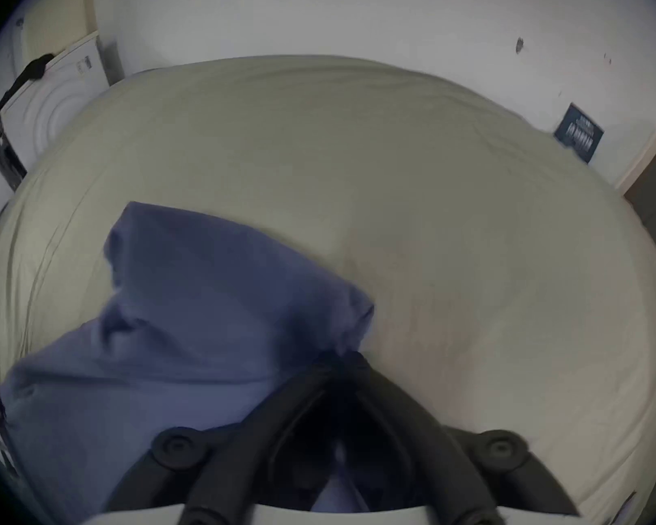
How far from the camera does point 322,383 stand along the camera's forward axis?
0.272 feet

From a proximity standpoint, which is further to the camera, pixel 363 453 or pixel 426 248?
pixel 426 248

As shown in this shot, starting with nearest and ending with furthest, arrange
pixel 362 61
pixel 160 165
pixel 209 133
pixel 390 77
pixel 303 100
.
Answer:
pixel 160 165, pixel 209 133, pixel 303 100, pixel 390 77, pixel 362 61

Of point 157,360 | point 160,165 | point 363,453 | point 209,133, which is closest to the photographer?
point 363,453

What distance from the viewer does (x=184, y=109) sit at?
260mm

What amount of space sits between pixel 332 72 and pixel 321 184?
12.90 inches

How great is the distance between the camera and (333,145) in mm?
204

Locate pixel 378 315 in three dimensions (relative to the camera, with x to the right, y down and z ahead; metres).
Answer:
(0.029, 0.031, 0.131)

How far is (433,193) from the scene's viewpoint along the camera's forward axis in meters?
0.18

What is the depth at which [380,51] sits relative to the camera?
429mm

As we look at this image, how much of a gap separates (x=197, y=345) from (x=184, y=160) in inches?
7.29

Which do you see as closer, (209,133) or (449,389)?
(449,389)

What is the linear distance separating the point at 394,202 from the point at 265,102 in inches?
9.14

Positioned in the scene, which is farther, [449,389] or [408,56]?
[408,56]

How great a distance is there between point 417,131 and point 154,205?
28.8cm

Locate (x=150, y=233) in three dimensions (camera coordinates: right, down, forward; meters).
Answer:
(-0.135, -0.021, 0.141)

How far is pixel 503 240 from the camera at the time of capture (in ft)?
0.52

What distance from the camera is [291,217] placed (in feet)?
0.53

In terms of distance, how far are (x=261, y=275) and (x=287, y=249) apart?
0.91 inches

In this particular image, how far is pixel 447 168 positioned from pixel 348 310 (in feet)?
0.58

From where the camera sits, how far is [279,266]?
0.14 m

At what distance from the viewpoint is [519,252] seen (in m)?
0.15

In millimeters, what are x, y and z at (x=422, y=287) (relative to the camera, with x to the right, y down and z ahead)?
(61, 16, 139)
